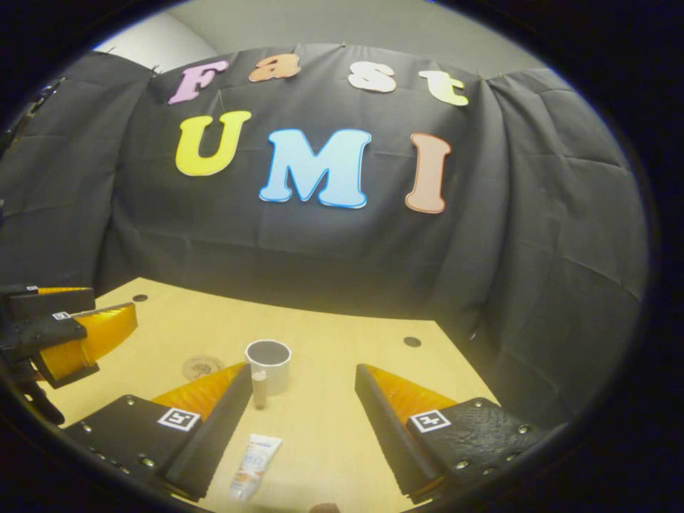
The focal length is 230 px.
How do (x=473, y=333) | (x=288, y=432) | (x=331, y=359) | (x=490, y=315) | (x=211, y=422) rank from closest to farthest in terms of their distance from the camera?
(x=211, y=422), (x=288, y=432), (x=331, y=359), (x=490, y=315), (x=473, y=333)

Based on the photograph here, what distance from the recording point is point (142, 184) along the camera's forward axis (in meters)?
0.64

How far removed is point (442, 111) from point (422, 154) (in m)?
0.26

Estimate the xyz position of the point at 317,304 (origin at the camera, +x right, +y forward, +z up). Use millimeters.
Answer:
(-79, 733, -180)

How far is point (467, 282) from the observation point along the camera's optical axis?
69.9 cm

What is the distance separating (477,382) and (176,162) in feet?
4.03

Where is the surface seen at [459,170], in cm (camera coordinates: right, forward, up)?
(40.8, 64.8, 32.7)

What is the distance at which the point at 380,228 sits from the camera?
0.69m

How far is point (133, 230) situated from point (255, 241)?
621mm

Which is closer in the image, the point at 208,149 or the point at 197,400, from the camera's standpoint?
the point at 197,400

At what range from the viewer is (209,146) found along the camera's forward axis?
636mm

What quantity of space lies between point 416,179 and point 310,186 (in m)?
0.33

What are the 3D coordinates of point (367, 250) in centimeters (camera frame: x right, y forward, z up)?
(7.9, 70.3, 2.1)

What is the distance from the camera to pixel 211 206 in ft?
2.21

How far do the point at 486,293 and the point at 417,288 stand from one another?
28.2cm

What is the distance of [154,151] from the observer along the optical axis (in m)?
0.61

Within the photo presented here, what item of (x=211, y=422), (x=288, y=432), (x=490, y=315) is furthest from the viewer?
(x=490, y=315)

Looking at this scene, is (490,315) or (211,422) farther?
(490,315)

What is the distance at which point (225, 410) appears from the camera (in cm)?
7.2

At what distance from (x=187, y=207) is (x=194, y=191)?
0.07 metres

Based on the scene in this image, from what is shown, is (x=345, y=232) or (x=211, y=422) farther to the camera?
(x=345, y=232)

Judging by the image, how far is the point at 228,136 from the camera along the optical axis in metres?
0.63

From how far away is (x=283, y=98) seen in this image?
0.62m
